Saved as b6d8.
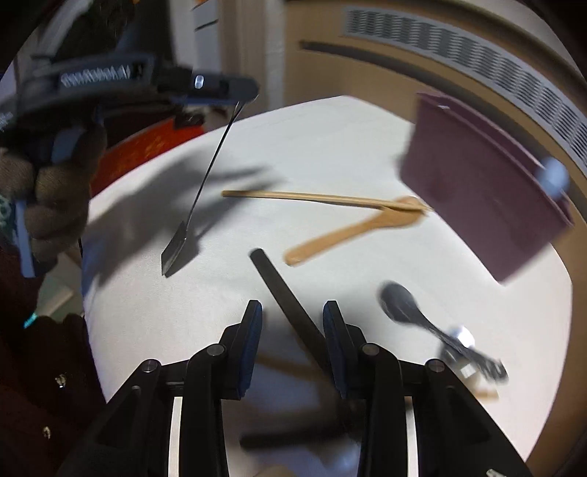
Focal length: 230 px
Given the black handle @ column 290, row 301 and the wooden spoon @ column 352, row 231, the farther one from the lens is the wooden spoon.
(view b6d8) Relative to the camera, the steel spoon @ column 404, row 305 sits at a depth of 0.143 m.
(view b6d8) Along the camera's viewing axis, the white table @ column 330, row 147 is 0.258 m out.
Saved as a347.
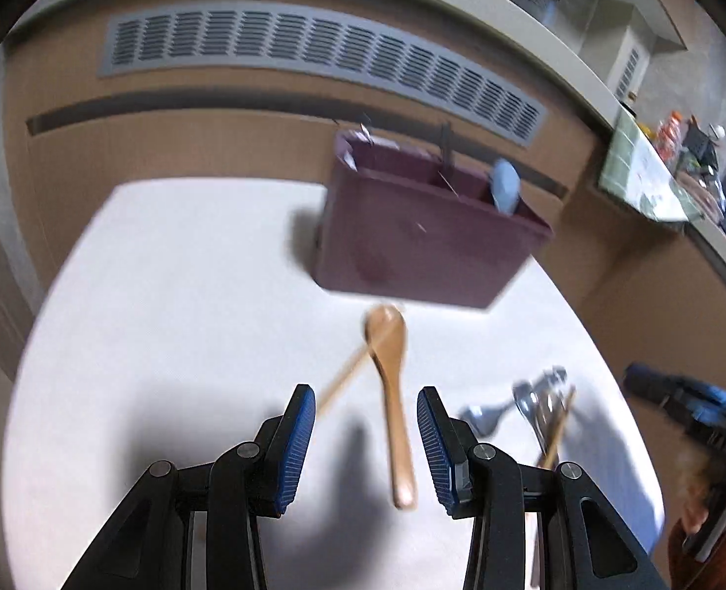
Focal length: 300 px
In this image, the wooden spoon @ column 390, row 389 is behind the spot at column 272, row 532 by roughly 0.077 m.
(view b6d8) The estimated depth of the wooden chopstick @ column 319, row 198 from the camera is 0.200 m.
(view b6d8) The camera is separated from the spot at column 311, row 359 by 0.127 m.
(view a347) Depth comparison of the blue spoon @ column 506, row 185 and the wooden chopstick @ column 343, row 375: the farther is the blue spoon.
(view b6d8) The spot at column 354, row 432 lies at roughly 0.097 m from the camera.
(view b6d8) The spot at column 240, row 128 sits 0.292 m from the camera.
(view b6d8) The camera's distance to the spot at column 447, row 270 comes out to 0.160 m.
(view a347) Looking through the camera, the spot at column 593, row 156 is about 0.395 m away.
